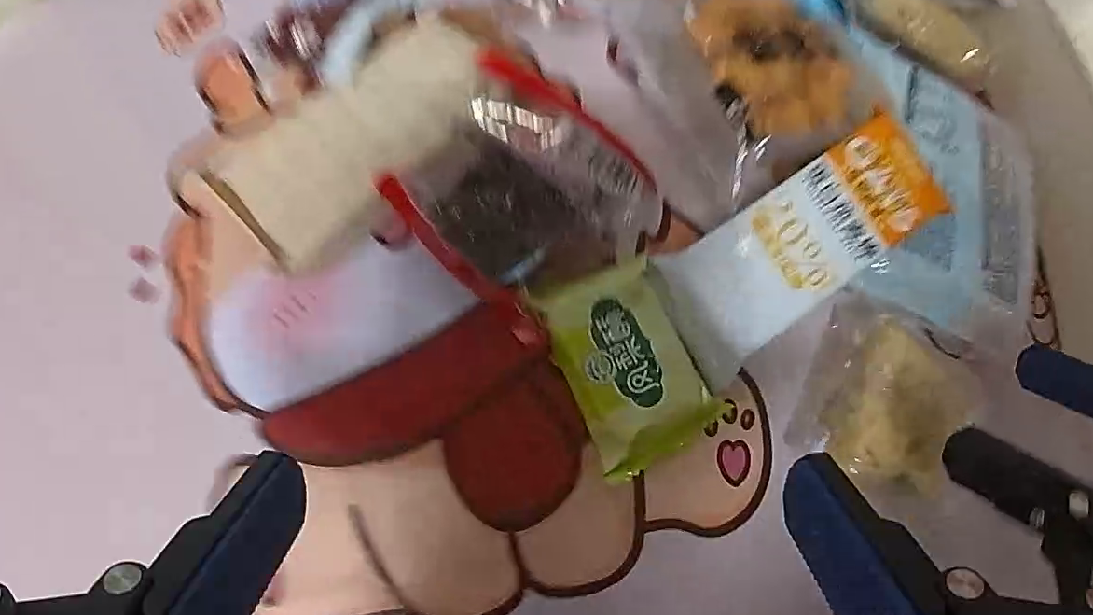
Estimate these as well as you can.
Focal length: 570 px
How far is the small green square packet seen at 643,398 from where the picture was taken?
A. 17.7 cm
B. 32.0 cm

A.

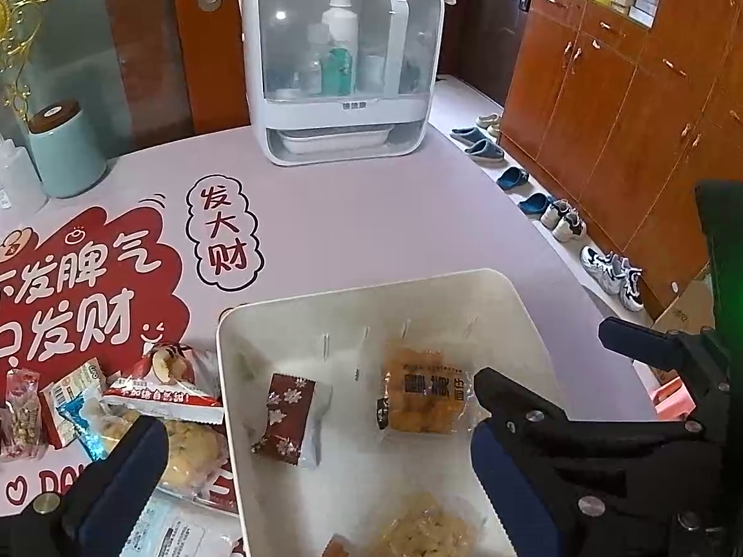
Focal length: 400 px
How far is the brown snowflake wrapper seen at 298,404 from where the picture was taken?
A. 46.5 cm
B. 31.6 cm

B.

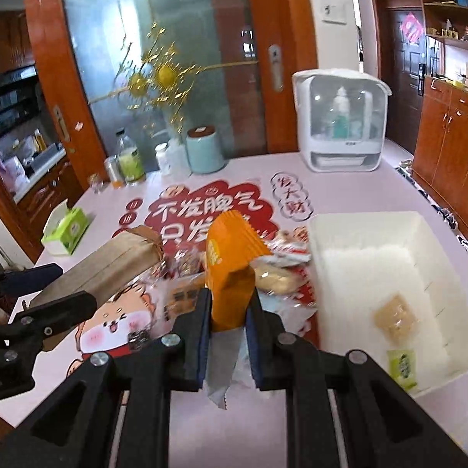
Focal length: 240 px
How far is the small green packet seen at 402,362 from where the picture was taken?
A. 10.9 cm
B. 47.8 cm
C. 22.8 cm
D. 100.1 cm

C.

